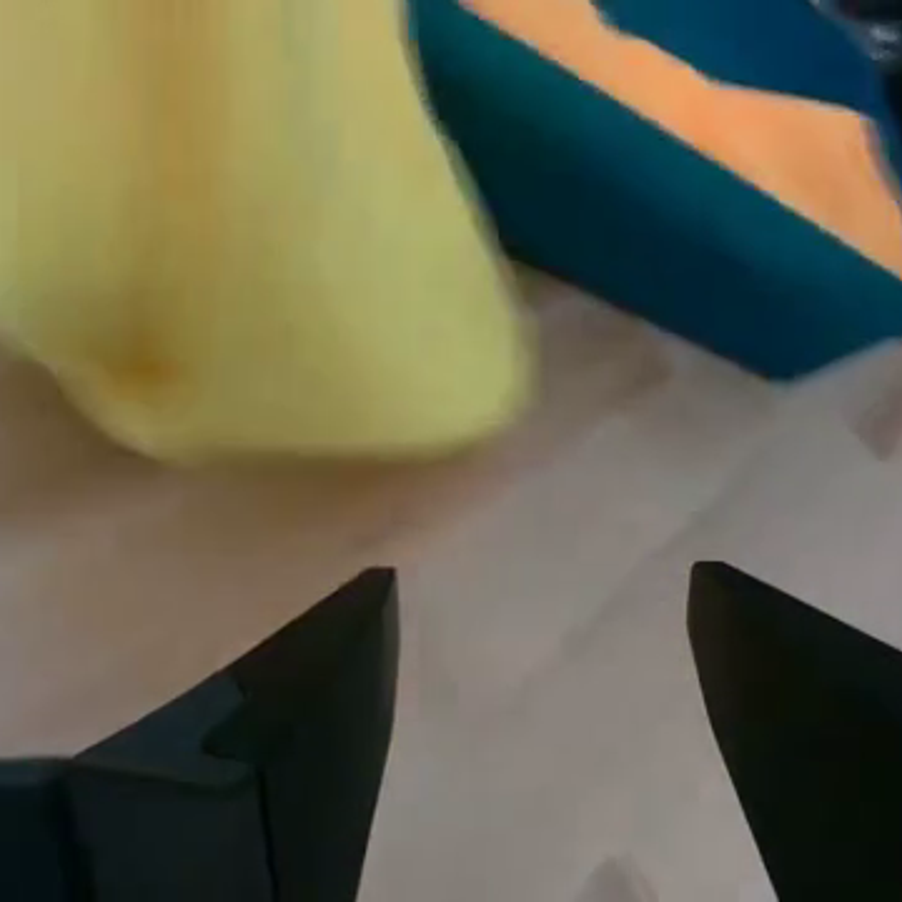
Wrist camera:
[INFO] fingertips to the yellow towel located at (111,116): 9.3 centimeters
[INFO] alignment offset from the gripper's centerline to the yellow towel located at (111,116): 6.2 centimeters left, 6.2 centimeters up
